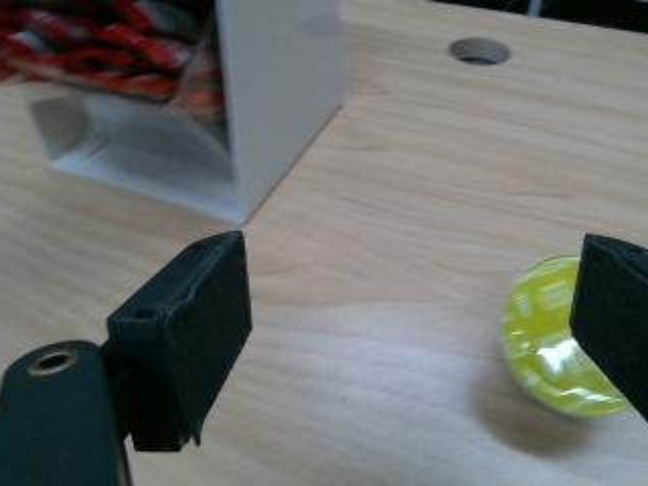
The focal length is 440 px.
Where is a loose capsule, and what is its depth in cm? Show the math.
Position in the image: (541, 339)
Edges: (529, 270), (578, 415)
Size in the image = √((578 − 529)² + (415 − 270)²) = 153 px
Actual size ≈ 4.9 cm
Depth = focal length × actual size / size in the image = 440 × 4.9 / 153 = 14.1 cm
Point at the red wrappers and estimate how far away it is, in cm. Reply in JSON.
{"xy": [98, 47], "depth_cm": 15.9}
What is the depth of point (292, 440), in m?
0.159
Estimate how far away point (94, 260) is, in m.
0.213
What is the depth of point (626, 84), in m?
0.319
